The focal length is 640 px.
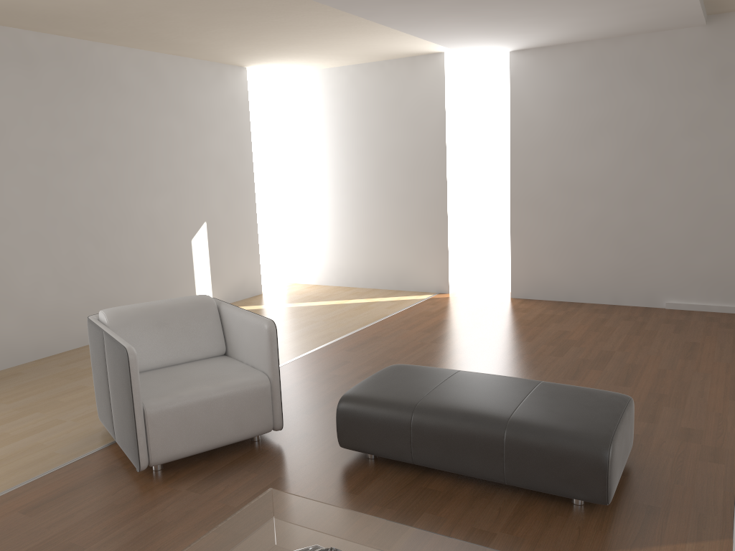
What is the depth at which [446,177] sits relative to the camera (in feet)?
22.7

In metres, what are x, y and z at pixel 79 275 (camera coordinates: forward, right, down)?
(5.45, -2.47, 0.00)

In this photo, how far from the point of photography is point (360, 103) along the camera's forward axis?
7.29 metres

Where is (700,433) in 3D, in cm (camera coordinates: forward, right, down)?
(328, 171, 82)

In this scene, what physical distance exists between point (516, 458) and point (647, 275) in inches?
159

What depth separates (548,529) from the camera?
97.9 inches

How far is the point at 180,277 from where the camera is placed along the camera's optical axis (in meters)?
6.45

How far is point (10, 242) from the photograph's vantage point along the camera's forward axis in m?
4.93

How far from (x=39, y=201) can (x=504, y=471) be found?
4270mm

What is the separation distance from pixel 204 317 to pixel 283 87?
480 centimetres

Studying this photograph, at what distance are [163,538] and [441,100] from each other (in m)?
5.41

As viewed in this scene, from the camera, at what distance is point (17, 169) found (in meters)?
4.95

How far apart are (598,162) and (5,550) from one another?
5553 mm

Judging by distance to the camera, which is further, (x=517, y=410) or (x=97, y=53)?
(x=97, y=53)

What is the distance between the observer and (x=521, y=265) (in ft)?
21.8

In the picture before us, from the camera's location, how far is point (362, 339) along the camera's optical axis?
5.36 metres

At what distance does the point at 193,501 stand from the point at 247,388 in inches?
24.4

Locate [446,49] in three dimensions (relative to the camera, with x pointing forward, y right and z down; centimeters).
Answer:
(653, 81, -232)

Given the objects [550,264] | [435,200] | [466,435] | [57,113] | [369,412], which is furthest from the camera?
[435,200]

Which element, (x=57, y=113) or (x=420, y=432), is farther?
(x=57, y=113)

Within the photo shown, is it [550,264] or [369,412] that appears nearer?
[369,412]

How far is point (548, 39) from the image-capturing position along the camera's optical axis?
5.79m

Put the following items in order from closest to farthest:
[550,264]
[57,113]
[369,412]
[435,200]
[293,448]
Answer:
[369,412] < [293,448] < [57,113] < [550,264] < [435,200]
